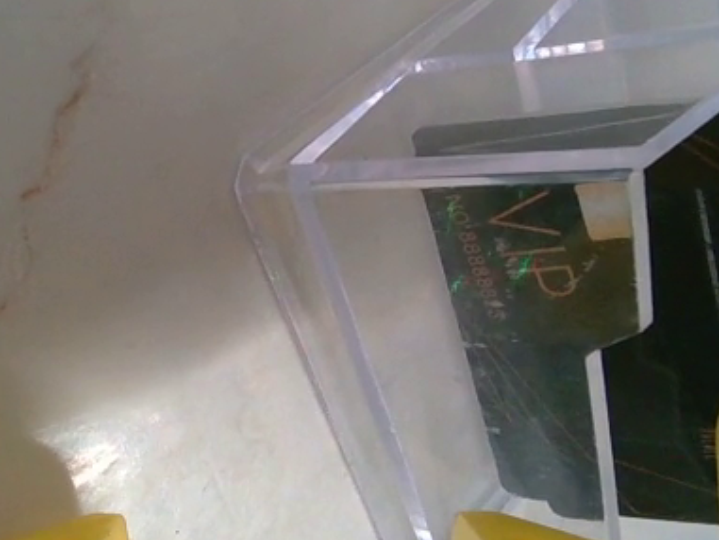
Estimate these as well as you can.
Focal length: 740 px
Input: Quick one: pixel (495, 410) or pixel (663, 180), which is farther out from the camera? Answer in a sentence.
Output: My answer is pixel (495, 410).
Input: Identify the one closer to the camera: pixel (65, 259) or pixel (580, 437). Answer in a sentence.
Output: Pixel (65, 259) is nearer the lens.
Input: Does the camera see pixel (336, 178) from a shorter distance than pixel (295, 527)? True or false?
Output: true
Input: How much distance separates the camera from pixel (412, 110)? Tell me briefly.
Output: Close to 4.7 in.
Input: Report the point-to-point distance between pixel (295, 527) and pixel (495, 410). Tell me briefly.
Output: About 1.7 in, straight-line.
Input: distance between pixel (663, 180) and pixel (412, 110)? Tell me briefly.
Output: Roughly 1.5 in.
